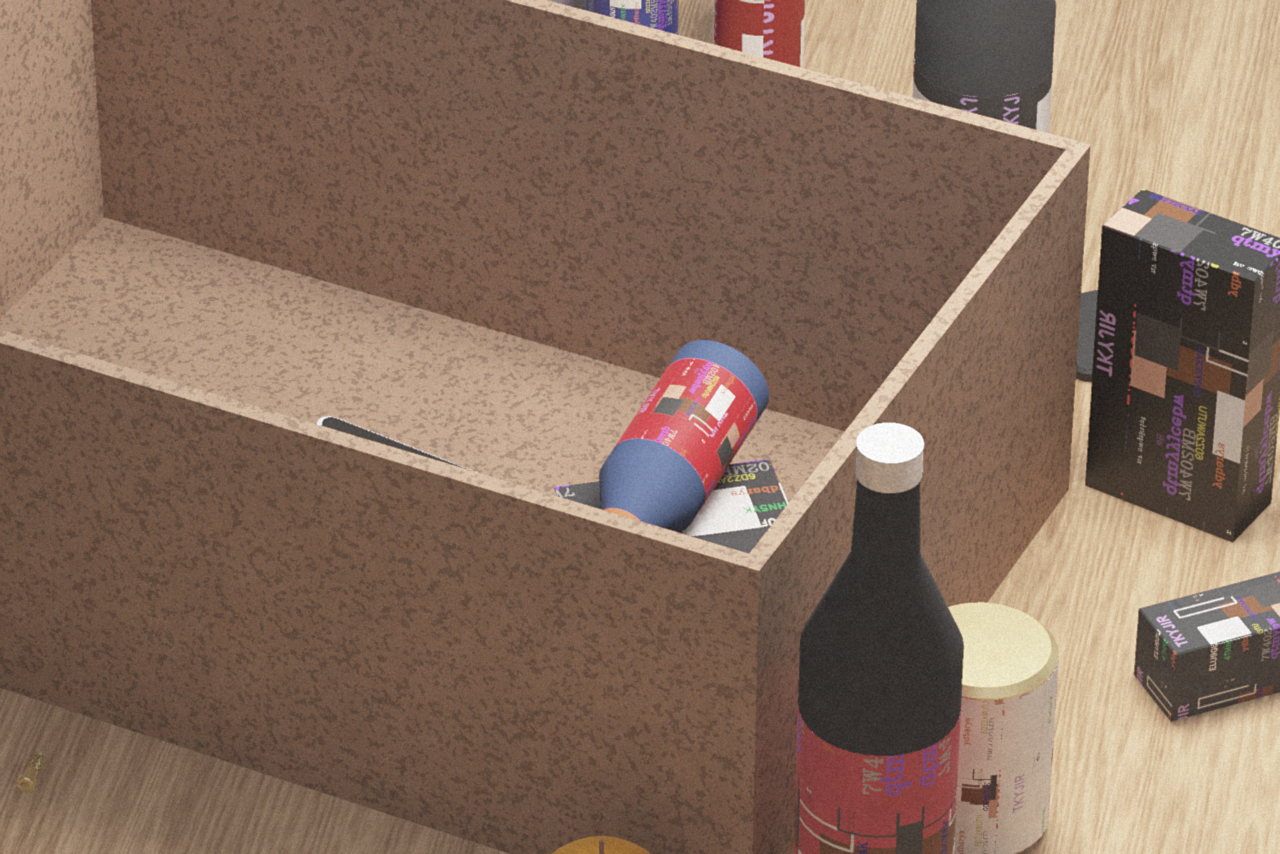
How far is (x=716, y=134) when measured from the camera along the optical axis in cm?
298.7

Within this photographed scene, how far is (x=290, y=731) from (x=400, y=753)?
6.2cm

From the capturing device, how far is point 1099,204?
324.4 cm

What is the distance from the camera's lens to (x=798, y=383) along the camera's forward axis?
120.27 inches

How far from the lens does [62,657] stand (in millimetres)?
2846

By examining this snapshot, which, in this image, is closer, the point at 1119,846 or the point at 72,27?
the point at 1119,846

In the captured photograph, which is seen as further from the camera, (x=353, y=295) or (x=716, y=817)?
(x=353, y=295)

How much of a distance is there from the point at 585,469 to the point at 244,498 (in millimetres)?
343

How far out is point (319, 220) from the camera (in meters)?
3.148

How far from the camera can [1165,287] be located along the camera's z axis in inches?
115.03

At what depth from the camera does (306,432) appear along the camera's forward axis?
2687mm

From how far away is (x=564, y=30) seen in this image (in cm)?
299.6

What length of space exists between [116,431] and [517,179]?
1.309 feet

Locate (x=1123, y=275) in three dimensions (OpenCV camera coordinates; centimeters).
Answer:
(25.1, -7.9, 293.4)

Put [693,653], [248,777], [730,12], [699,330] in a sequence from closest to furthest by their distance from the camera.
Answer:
[693,653]
[248,777]
[699,330]
[730,12]

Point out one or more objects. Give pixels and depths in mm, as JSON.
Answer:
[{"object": "bottle", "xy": [880, 678], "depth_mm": 2581}, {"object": "box", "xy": [1186, 365], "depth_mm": 2940}]

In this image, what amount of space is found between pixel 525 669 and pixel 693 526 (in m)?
0.271

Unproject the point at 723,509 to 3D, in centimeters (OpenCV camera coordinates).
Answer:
(4.4, 4.3, 296.6)
